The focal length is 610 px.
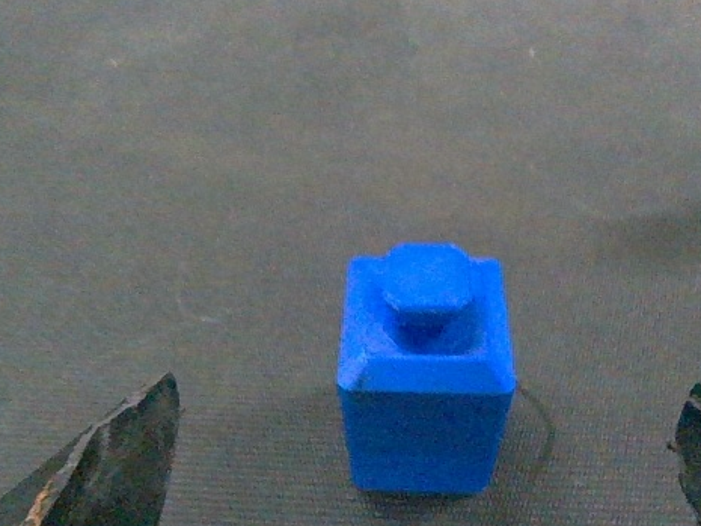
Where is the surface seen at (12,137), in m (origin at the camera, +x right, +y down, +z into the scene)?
(-0.204, -0.076, 0.377)

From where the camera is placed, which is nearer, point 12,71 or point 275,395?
point 275,395

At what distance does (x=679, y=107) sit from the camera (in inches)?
14.40

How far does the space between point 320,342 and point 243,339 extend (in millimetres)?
32

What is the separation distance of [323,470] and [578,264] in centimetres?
14.9

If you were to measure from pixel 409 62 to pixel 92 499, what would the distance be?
0.389 m

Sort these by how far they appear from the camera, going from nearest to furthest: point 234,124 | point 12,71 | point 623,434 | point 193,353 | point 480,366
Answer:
point 480,366
point 623,434
point 193,353
point 234,124
point 12,71

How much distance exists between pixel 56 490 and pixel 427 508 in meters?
0.152

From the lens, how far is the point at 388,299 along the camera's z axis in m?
0.151

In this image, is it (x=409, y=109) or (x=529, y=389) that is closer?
(x=529, y=389)

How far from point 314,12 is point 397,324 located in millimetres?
400

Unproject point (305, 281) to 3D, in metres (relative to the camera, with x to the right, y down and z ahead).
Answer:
(-0.020, 0.008, 0.279)

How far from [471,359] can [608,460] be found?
0.311 ft

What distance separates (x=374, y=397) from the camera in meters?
0.157

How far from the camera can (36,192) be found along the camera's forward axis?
1.108 ft

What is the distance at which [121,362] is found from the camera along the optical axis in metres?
0.254

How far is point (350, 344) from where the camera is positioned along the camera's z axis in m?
0.160

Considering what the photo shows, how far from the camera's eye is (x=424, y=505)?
203mm

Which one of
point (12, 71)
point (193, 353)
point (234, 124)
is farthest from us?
point (12, 71)

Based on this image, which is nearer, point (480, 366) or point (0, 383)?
point (480, 366)

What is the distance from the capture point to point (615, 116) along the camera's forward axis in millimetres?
361

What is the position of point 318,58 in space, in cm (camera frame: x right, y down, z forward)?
(-2.2, -14.5, 43.3)

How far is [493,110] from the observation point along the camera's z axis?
37.2 centimetres
